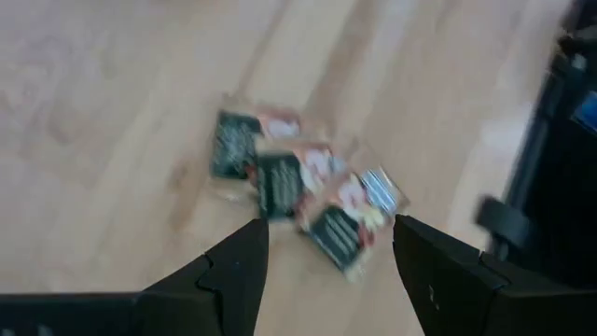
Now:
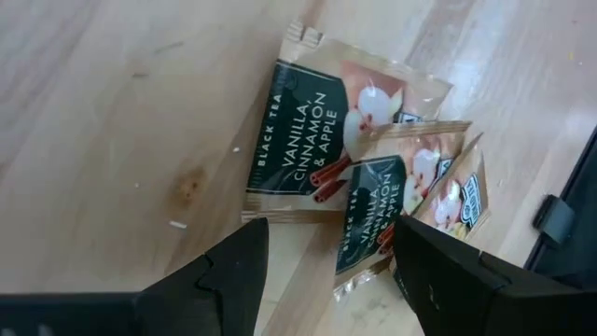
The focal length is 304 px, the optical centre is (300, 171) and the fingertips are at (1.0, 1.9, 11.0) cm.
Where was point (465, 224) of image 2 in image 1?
[377, 207]
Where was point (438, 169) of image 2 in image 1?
[333, 165]
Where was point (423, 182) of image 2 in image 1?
[320, 171]
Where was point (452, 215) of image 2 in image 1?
[357, 197]
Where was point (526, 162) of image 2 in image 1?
[444, 173]
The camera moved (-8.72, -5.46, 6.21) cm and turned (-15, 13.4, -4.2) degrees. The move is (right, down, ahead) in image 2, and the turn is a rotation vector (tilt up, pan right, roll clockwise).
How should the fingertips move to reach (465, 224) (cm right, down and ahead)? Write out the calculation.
In image 1: (377, 207)
Lens distortion: small
Corrected for the turn = (377, 207) rotated by (15, -13.4, 4.2) degrees = (304, 130)
Parallax in x = 304 − 465 = -161 px
Pixels from centre = 304 − 300 = 4 px
Depth = (focal length × move right − pixels from centre × move ahead) ÷ parallax = (304 × (-8.72) − 4 × 6.21) ÷ (-161) = (-2650.88 − 24.84) ÷ (-161) = -2675.72 ÷ (-161) = 16.6 cm
Right of the camera = (x − centre x) × depth ÷ focal length = (465 − 300) × 16.6 ÷ 304 = 9.0 cm
Down from the camera = (y − centre y) × depth ÷ focal length = (224 − 171) × 16.6 ÷ 304 = 2.9 cm
From the fingertips = (right, down, depth) − fingertips = (9.0, 2.9, 16.6) − (1.0, 1.9, 11.0) = (8.0, 1.0, 5.6) cm
If I closed now, would that point be between the fingertips? no
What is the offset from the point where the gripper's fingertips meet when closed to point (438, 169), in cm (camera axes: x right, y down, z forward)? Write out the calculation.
In image 1: (333, 165)
Lens distortion: small
Corrected for the turn = (333, 165) rotated by (15, -13.4, 4.2) degrees = (265, 83)
Parallax in x = 265 − 438 = -173 px
Pixels from centre = 265 − 300 = -35 px
Depth = (focal length × move right − pixels from centre × move ahead) ÷ parallax = (304 × (-8.72) − (-35) × 6.21) ÷ (-173) = (-2650.88 − (-217.35)) ÷ (-173) = -2433.53 ÷ (-173) = 14.1 cm
Right of the camera = (x − centre x) × depth ÷ focal length = (438 − 300) × 14.1 ÷ 304 = 6.4 cm
Down from the camera = (y − centre y) × depth ÷ focal length = (169 − 171) × 14.1 ÷ 304 = -0.1 cm
From the fingertips = (right, down, depth) − fingertips = (6.4, -0.1, 14.1) − (1.0, 1.9, 11.0) = (5.4, -2.0, 3.1) cm
If I closed now, would that point be between the fingertips? no
